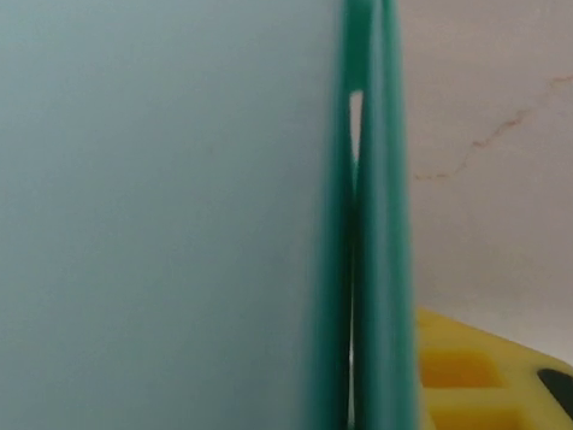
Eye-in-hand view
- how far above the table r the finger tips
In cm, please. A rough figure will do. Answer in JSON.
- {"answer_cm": 3}
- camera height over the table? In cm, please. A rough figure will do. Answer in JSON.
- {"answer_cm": 13}
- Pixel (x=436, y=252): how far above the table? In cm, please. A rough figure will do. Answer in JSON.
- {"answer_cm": 0}
